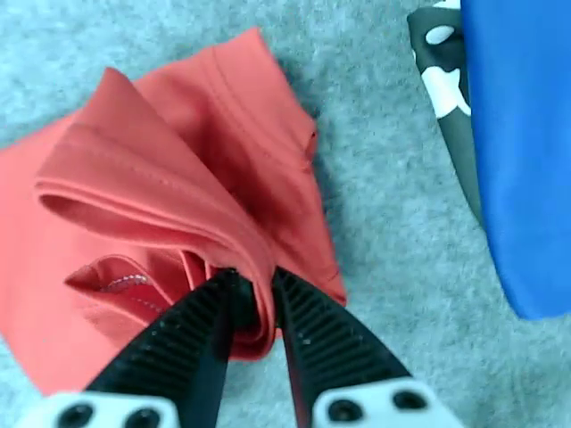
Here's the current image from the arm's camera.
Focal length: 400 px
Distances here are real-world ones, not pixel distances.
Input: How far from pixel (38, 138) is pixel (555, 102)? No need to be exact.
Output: 9 inches.
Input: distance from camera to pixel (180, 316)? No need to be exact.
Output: 4 inches.
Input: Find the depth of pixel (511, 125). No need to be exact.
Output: 7 inches.
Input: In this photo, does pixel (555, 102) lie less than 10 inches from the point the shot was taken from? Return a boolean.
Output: True
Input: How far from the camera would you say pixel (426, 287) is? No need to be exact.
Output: 9 inches.
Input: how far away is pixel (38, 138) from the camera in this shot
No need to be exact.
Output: 7 inches.
